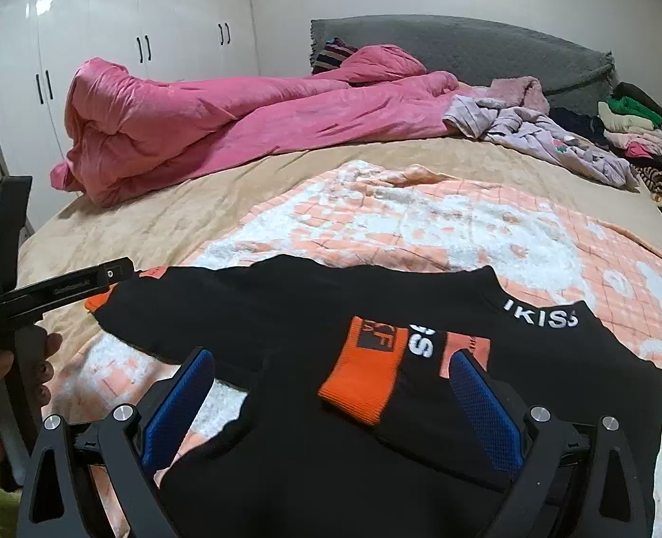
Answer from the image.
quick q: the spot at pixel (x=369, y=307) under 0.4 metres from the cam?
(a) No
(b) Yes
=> b
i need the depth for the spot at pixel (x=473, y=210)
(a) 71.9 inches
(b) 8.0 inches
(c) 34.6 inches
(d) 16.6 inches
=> d
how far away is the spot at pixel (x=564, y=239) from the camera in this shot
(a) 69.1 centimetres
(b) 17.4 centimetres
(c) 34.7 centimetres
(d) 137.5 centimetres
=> c
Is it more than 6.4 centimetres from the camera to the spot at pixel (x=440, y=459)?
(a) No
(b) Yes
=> b
